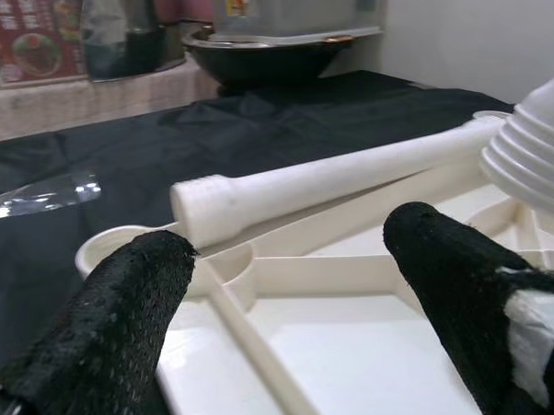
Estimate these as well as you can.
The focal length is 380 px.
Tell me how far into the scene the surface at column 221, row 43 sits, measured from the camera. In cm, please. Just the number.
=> 69.7
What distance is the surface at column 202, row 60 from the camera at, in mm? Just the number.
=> 738
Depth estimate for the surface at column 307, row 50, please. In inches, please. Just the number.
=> 27.3
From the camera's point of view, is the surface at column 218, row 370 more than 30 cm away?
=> No.
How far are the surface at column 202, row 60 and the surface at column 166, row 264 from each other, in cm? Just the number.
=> 73.0
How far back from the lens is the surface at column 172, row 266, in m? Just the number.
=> 0.090
